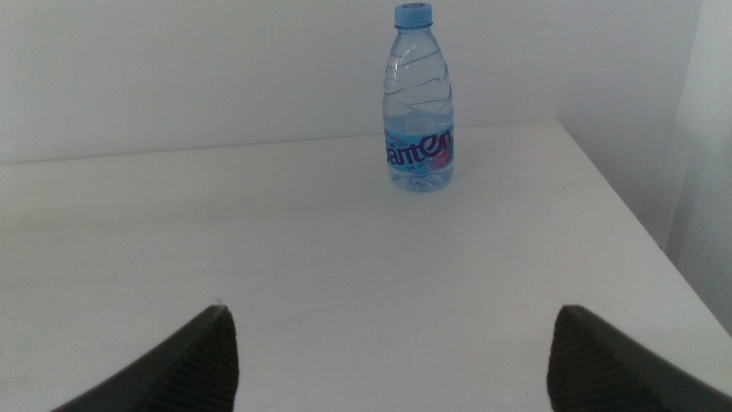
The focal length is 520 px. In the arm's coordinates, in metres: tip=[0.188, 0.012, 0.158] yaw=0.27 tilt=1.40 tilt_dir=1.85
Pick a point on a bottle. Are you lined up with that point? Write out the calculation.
Bottle: at (418, 90)
Spot straight below the gripper: below the image
Gap right in the image ≈ 0.033 m
Gap up in the image ≈ 0.349 m
Image right, in the arm's axes = (cos(yaw), sin(yaw)) = (cos(0.27), sin(0.27)) = (0.964, 0.267)
Image up, in the arm's axes = (-sin(yaw), cos(yaw)) = (-0.267, 0.964)
Move = gap right * image right + gap up * image up = 0.033 * (0.964, 0.267) + 0.349 * (-0.267, 0.964) = (-0.061, 0.345) m
New position = tip + move = (0.188, 0.012) + (-0.061, 0.345) = (0.127, 0.357) m
Length of the move = sqrt((-0.061)^2 + 0.345^2) = 0.350 m
Lined up (within 0.02 m)? 0.350 >= 0.02, so no
